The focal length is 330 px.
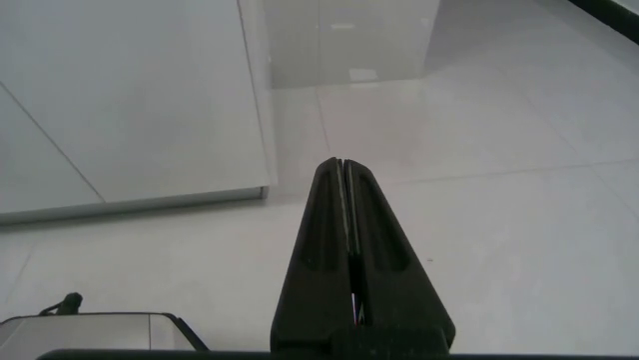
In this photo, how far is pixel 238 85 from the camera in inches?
21.43

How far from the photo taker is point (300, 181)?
0.87 metres

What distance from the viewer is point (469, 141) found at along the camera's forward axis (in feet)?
3.19

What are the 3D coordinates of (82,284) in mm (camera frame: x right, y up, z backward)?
(-508, -225, -693)

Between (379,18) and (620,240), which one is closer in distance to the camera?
(620,240)

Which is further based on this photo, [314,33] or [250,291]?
[314,33]

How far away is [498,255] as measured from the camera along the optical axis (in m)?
0.74

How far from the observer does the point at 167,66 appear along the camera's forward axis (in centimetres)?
50.2

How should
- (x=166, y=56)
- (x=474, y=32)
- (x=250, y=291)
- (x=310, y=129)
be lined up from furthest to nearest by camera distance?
(x=474, y=32) → (x=310, y=129) → (x=250, y=291) → (x=166, y=56)

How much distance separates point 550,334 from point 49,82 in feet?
3.25

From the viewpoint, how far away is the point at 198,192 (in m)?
0.72

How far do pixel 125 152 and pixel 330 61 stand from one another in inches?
28.85

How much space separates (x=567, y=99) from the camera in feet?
3.57

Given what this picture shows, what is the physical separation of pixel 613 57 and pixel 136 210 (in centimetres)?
172.8

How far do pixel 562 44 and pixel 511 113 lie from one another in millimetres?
552

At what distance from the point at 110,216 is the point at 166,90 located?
1.460 feet

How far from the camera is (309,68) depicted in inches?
44.22

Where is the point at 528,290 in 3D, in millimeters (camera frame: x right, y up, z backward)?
(448, -237, -694)

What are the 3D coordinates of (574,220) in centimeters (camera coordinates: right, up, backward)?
(63.1, -10.1, -80.1)

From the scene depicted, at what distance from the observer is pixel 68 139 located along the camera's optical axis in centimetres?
58.0

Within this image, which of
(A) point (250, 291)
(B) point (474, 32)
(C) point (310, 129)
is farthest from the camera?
(B) point (474, 32)

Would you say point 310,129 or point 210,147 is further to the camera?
point 310,129

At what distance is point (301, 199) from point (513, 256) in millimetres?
515
